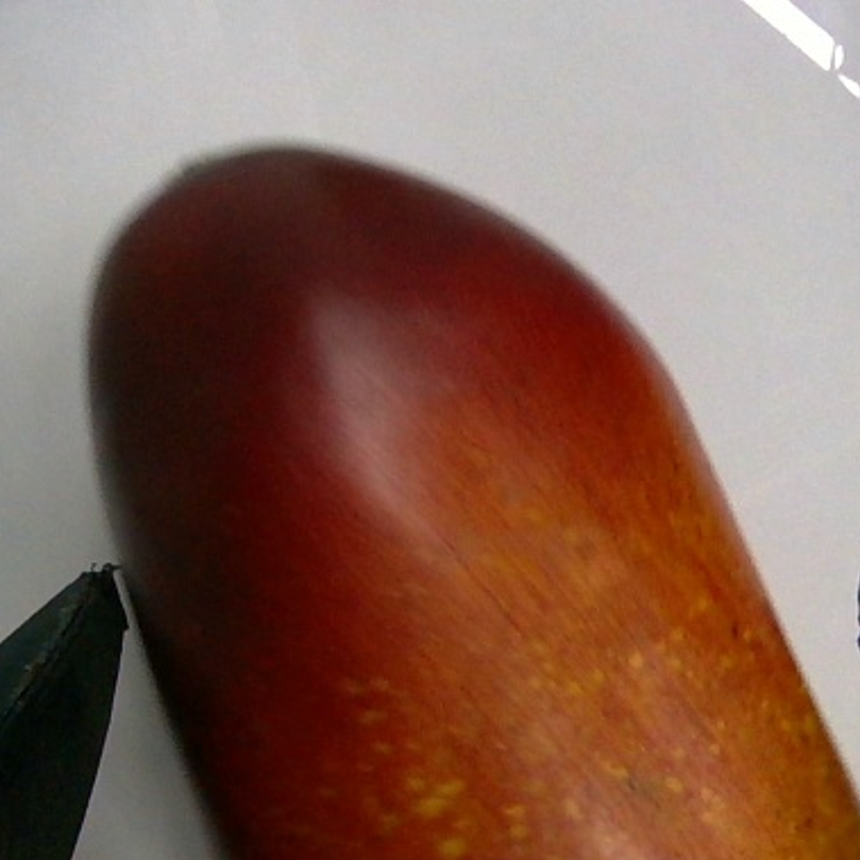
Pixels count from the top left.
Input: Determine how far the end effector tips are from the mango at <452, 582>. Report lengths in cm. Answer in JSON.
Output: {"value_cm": 2.9}
